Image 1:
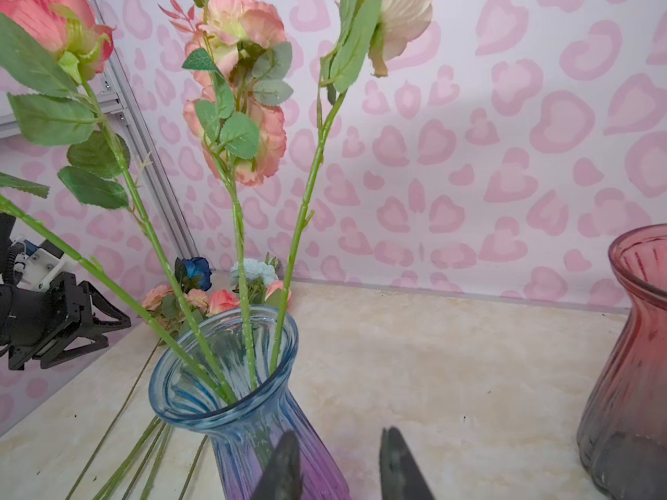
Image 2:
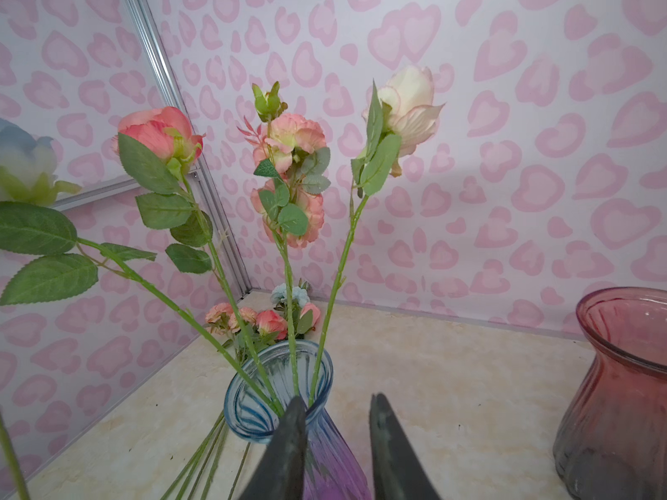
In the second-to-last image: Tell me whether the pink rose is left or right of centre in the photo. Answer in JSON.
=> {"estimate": "left"}
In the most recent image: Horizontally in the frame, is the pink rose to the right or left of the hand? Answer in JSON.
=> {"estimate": "left"}
